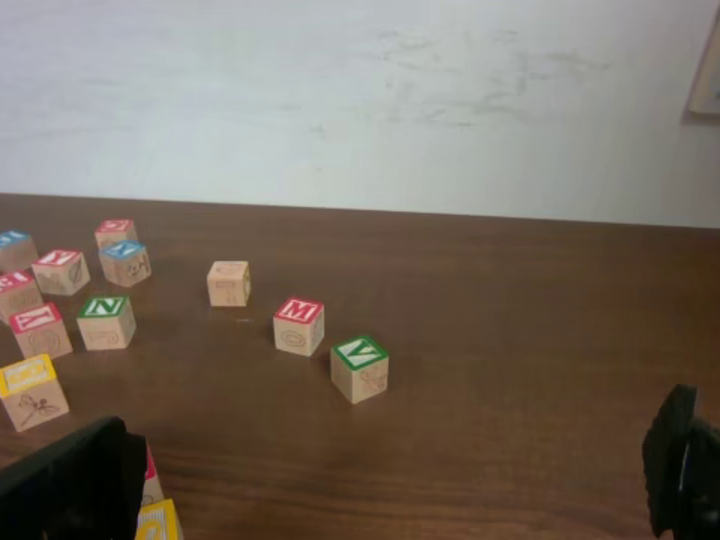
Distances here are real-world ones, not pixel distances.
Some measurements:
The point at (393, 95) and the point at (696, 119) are 0.350 m apart.
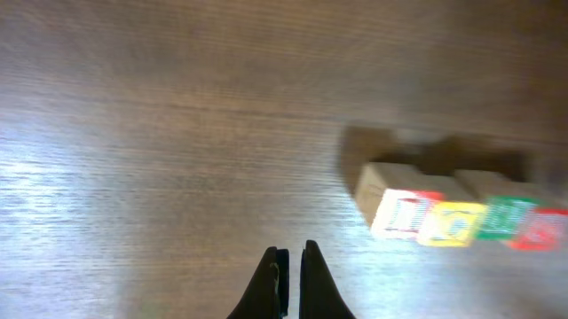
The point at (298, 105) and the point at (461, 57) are 0.086 m apart.
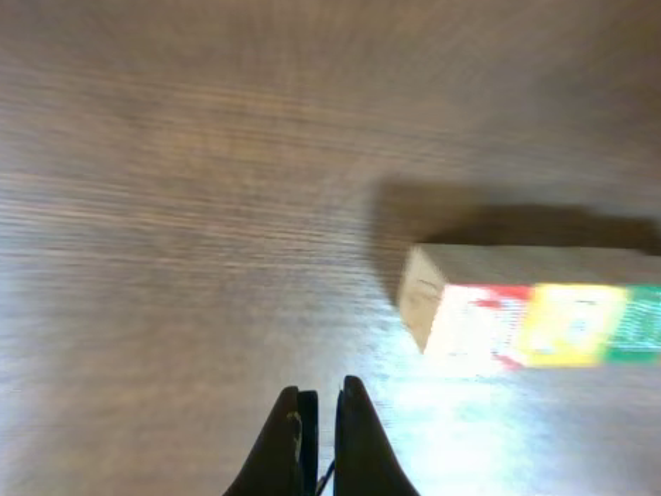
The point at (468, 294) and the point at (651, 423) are 0.162 m apart.
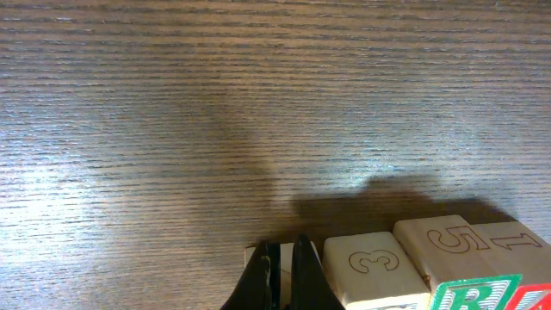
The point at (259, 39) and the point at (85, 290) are 0.125 m apart.
